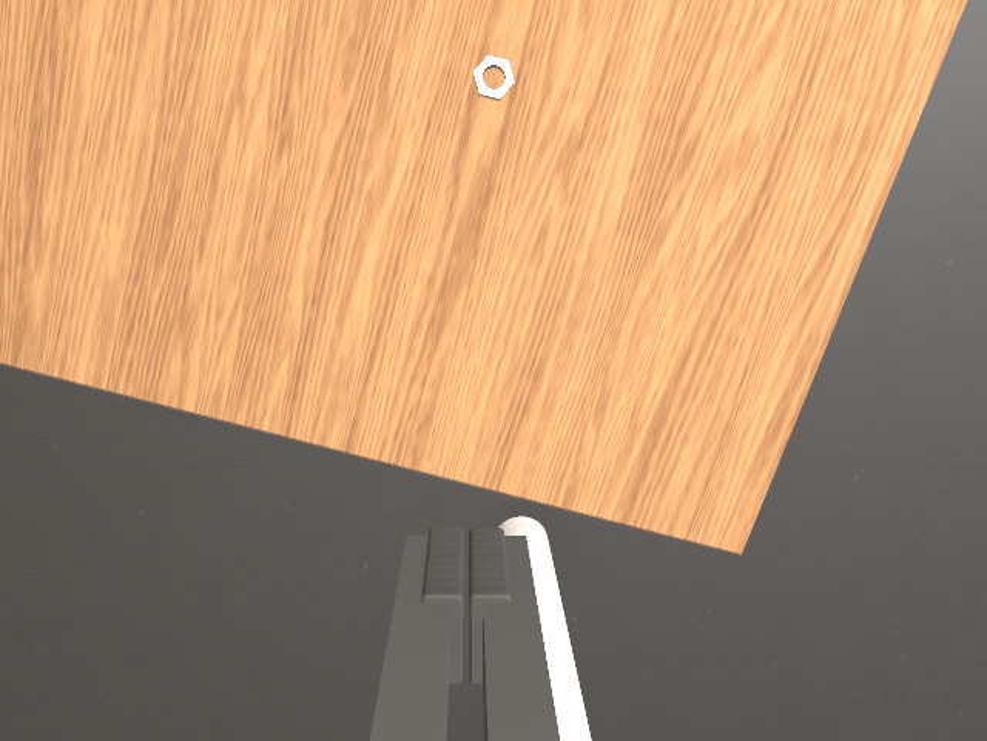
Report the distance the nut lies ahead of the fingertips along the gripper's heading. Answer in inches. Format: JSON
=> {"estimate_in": 10.5}
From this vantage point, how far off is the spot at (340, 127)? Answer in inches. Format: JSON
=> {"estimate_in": 15.0}
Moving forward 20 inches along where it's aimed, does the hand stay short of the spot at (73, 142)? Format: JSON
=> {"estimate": false}
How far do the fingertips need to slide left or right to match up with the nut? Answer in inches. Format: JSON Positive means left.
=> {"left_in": -0.7}
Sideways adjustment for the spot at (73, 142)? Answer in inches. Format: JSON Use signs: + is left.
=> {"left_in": 8.4}
